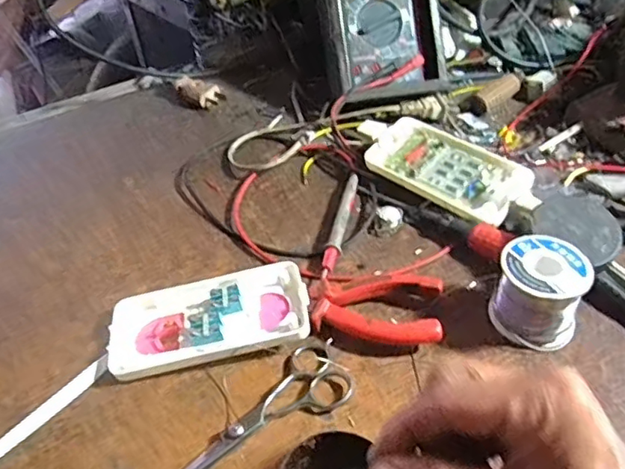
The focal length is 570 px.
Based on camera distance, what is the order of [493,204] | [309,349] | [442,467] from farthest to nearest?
[493,204]
[309,349]
[442,467]

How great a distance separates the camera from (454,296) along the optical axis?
0.397 metres

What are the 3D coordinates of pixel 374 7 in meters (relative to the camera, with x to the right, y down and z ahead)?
(0.058, -0.216, 0.539)

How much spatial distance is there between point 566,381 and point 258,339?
192 mm

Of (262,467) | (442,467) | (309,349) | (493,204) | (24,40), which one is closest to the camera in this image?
(442,467)

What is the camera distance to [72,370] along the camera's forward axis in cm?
36.2

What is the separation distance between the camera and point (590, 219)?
0.384 metres

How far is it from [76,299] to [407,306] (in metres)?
0.234

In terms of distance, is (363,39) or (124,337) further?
(363,39)

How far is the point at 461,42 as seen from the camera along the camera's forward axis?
625 mm

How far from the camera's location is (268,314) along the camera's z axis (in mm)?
372

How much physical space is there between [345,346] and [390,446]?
0.126 metres

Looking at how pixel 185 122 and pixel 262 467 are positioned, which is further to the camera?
pixel 185 122

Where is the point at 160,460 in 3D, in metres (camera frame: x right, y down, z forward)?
(-0.085, 0.126, 0.318)

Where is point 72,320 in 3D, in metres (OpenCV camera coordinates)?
(-0.165, 0.059, 0.393)

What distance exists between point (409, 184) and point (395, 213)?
32 mm

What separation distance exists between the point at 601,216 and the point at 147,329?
0.313 metres

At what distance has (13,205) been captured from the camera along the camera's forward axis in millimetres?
492

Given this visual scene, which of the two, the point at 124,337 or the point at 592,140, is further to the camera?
the point at 592,140

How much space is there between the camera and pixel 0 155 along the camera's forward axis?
1.792ft

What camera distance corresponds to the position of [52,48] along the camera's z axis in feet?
6.131

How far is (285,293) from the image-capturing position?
1.250ft

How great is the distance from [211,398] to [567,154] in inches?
14.33
